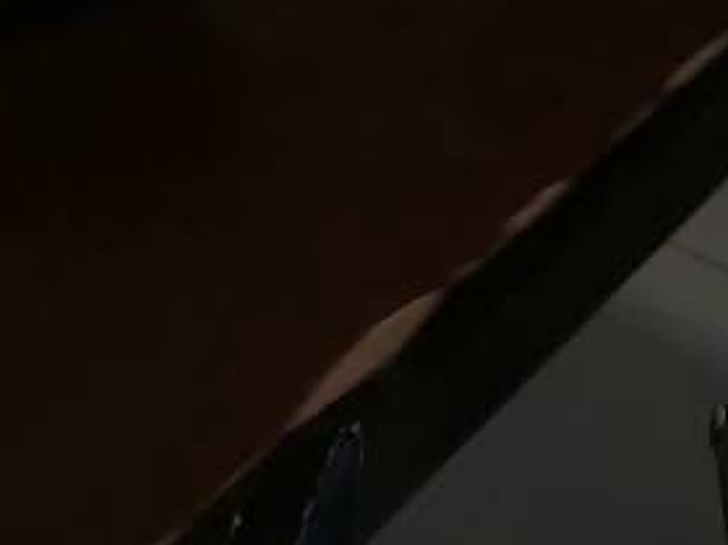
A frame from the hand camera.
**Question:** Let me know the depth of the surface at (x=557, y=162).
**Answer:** 185 millimetres

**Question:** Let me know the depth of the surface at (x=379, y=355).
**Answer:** 167 millimetres

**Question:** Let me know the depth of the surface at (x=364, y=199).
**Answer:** 188 millimetres

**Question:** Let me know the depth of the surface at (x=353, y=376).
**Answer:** 164 millimetres

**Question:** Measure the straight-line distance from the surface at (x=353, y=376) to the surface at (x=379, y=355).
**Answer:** 6 millimetres

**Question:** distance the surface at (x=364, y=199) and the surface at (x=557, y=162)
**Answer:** 34 millimetres

